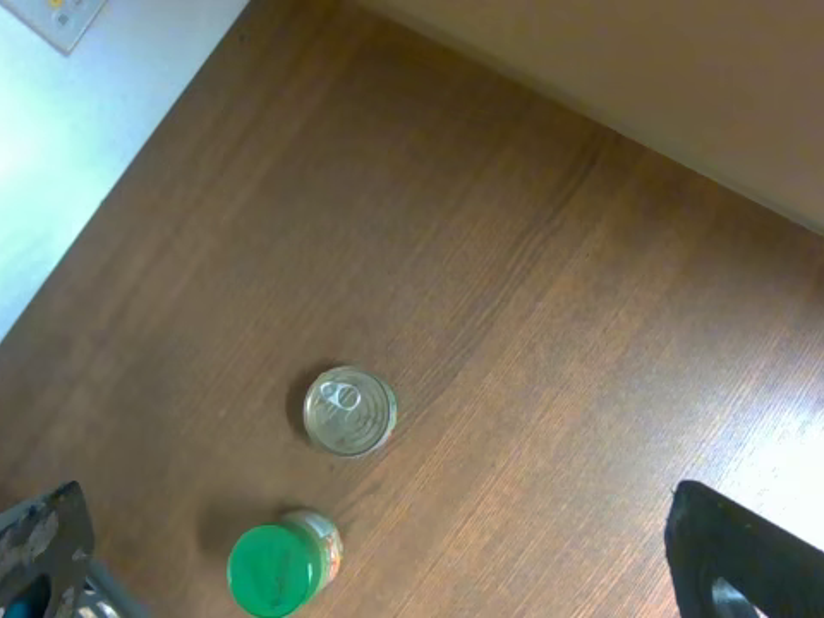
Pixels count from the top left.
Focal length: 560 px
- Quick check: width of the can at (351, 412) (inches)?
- 3.1 in
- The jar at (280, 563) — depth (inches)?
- 15.8 in
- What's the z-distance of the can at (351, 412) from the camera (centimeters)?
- 46.6 cm
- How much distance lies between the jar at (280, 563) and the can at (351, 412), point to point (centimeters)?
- 12.6 cm
